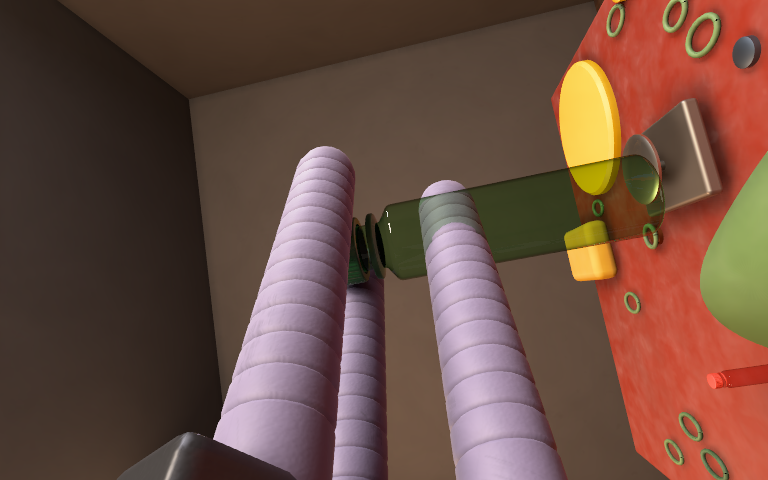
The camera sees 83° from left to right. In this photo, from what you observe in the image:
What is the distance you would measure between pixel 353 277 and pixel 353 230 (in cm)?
1.3

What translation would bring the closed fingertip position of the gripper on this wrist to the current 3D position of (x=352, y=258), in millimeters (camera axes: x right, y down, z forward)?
(-6, 16, -24)

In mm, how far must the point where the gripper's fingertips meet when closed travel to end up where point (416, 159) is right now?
2452

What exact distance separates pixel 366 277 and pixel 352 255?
0.41 inches

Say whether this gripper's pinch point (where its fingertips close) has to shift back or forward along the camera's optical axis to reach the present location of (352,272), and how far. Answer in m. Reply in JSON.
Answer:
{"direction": "back", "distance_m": 0.023}

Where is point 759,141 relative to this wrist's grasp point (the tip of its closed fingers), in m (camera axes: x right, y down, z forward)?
(0.457, -0.108, 0.382)

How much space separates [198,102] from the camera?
2791 mm

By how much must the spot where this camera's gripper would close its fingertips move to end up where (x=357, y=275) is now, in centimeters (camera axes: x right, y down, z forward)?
(-0.5, 2.1, -2.2)

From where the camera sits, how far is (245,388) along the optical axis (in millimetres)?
60

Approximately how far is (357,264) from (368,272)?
0.47 inches

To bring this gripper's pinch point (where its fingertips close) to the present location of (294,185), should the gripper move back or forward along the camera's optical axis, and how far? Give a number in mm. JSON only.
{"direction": "back", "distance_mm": 32}

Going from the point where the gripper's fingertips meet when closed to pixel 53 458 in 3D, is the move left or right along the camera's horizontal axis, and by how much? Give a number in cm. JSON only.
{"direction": "left", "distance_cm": 111.3}

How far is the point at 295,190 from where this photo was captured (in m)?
0.105

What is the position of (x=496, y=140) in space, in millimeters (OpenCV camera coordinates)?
(649, -574, 2487)

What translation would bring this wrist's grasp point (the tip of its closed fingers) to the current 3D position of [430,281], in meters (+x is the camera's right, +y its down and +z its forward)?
(0.013, 0.021, -0.036)

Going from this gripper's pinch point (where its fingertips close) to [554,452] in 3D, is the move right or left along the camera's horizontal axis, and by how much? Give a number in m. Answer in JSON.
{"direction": "right", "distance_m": 0.028}

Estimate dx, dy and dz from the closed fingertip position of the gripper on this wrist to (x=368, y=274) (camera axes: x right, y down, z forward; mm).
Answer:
(-2, 21, -14)

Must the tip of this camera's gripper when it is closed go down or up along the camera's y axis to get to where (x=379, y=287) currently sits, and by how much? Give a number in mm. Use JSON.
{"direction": "down", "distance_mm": 26}

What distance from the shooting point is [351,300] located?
0.124 metres

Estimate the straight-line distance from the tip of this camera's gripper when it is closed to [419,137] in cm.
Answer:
249.5
